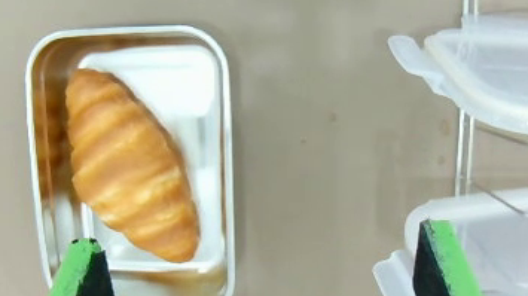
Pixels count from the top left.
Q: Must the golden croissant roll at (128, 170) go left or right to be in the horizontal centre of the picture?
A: Right
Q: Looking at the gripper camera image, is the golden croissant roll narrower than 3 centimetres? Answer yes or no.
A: No
